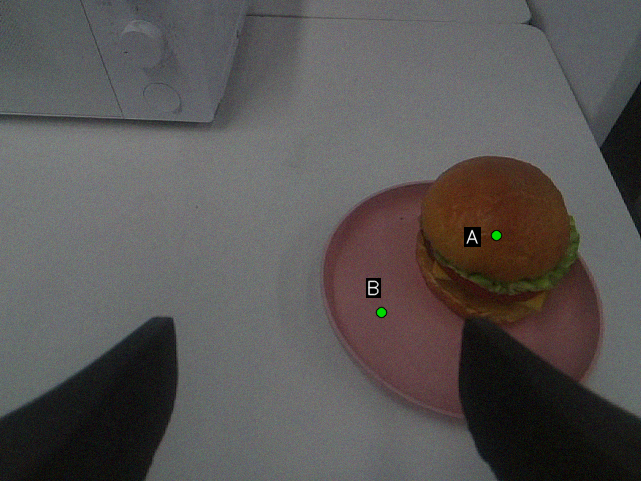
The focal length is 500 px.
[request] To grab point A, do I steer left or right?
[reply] Hmm, right.
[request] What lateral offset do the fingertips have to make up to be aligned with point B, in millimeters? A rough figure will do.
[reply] Approximately 52 millimeters right.
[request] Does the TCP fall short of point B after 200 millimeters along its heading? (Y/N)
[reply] Y.
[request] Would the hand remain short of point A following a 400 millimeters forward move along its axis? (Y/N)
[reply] N.
